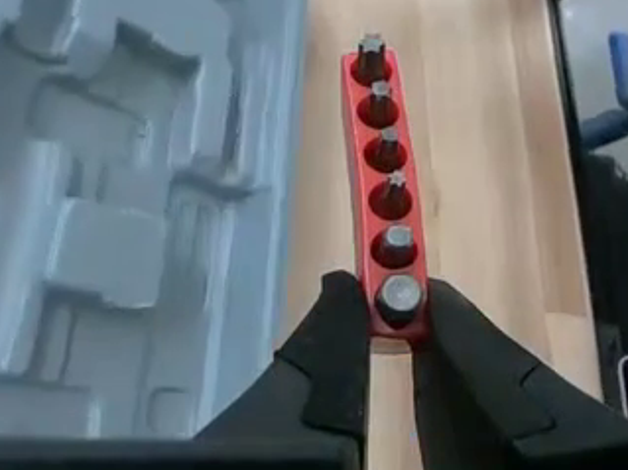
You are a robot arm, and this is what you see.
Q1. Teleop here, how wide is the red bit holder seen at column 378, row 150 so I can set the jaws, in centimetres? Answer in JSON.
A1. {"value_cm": 1.1}

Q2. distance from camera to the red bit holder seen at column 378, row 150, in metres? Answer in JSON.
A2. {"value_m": 0.103}

